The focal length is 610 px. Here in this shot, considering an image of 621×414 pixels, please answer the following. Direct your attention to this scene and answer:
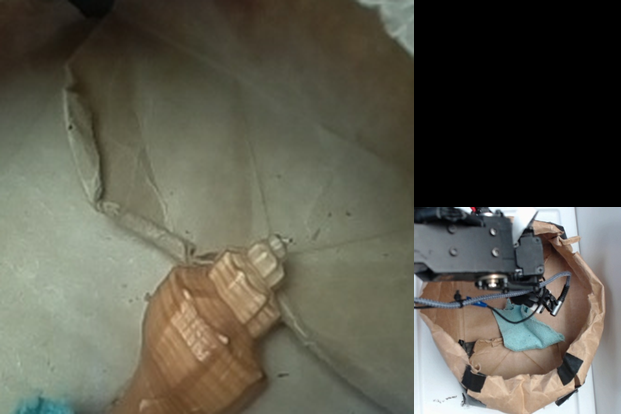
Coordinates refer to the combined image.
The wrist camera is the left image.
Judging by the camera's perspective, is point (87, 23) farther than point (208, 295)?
Yes

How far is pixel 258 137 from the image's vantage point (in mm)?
166

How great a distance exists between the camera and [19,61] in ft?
0.54

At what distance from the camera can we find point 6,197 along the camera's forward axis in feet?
0.52

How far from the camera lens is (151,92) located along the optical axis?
6.43 inches

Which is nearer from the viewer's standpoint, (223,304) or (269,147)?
(223,304)

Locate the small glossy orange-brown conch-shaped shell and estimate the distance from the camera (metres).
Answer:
[205, 354], 0.130 metres

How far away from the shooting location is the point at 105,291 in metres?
0.16

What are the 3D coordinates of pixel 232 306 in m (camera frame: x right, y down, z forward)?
(0.006, 0.022, 0.136)

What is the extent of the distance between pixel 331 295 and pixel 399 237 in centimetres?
2.4

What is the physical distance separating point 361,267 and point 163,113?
0.07m

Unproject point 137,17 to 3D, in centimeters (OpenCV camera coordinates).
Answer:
(-1.8, -5.0, 16.5)

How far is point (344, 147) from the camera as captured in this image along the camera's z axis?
0.17m

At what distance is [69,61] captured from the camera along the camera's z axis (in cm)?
15.7

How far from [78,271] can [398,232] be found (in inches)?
3.32

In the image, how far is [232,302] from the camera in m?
0.14
